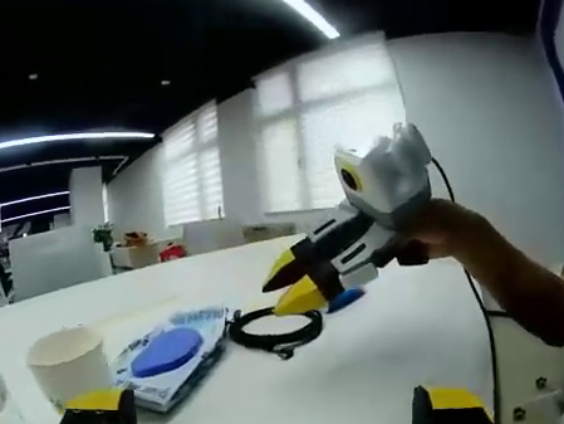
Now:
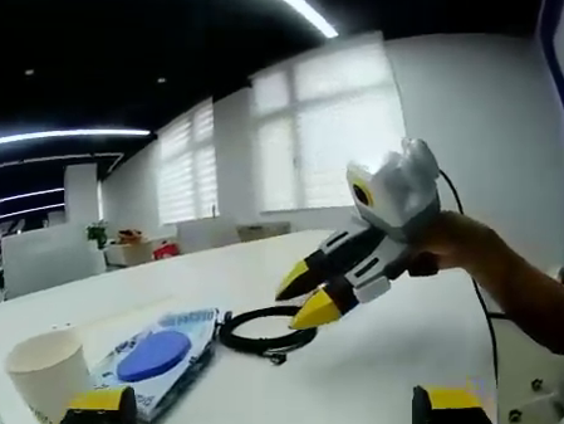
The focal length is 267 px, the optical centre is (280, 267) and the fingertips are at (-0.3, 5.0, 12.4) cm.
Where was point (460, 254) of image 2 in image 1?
[451, 243]
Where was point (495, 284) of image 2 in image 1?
[489, 277]
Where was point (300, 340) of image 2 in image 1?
[306, 336]
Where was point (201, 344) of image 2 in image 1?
[212, 340]
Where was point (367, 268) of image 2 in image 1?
[354, 254]
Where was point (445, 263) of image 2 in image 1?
[435, 252]
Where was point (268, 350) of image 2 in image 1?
[276, 345]
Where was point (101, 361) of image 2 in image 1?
[116, 358]
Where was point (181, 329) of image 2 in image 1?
[192, 326]
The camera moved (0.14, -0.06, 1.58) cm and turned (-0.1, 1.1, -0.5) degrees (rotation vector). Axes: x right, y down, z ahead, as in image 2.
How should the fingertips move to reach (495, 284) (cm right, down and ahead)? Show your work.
Same point in image 1: (489, 277)
Lens distortion: too large to triangulate
Depth by eye ≈ 20.9 cm
Right of the camera ≈ 22.4 cm
Down from the camera ≈ 1.8 cm
From the fingertips = (right, down, depth) - fingertips = (22.4, 1.8, 20.9) - (-0.3, 5.0, 12.4) = (22.7, -3.2, 8.5) cm
Between the fingers? no
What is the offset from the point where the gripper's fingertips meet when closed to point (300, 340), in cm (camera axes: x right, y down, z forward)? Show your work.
Same point in image 1: (306, 336)
Lens distortion: small
Corrected for the turn = (306, 336) rotated by (0.1, -1.1, 0.5) degrees = (300, 336)
Disparity in y = 336 - 340 = -4 px, too small to triangulate
Depth by eye ≈ 29.5 cm
Right of the camera ≈ 2.3 cm
Down from the camera ≈ 8.3 cm
From the fingertips = (right, down, depth) - fingertips = (2.3, 8.3, 29.5) - (-0.3, 5.0, 12.4) = (2.6, 3.3, 17.1) cm
Between the fingers? no
